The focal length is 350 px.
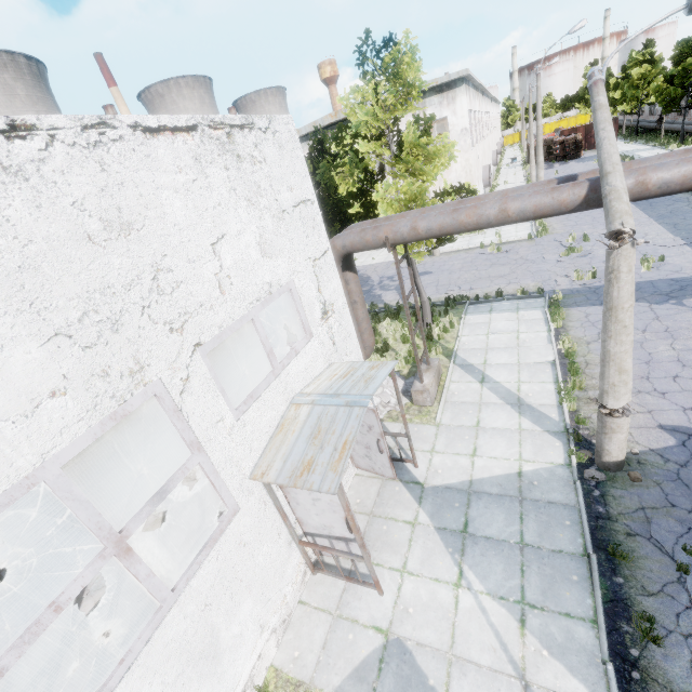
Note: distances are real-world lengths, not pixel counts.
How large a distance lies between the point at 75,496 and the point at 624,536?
8.18 meters

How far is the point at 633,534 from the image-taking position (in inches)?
237

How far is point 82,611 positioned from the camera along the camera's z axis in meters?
7.49

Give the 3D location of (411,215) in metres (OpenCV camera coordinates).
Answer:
(1.67, -3.32, 8.81)

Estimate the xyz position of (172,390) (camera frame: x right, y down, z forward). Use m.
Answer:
(-2.21, 0.57, 4.41)

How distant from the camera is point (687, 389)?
8.34 m

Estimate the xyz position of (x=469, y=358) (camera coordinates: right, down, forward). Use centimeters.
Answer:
(428, 43, 1196)

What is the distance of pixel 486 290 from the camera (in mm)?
16484

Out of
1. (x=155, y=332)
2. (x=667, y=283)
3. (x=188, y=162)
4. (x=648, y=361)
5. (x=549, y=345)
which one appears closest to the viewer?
(x=155, y=332)

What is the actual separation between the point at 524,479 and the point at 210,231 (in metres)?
7.79

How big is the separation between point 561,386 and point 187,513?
1057 centimetres

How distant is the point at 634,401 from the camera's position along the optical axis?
8469 millimetres

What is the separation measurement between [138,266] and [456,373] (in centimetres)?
970

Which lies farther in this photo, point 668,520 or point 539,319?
point 539,319

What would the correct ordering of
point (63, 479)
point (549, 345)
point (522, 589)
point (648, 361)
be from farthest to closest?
1. point (549, 345)
2. point (648, 361)
3. point (522, 589)
4. point (63, 479)

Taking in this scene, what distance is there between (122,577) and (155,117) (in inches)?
369

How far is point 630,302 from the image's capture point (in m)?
5.84

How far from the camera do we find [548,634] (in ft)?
17.0

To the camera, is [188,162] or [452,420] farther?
[452,420]

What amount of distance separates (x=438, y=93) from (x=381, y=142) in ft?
56.1

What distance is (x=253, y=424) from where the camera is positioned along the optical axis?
568cm

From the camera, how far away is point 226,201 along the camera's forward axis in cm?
536

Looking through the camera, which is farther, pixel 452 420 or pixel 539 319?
pixel 539 319
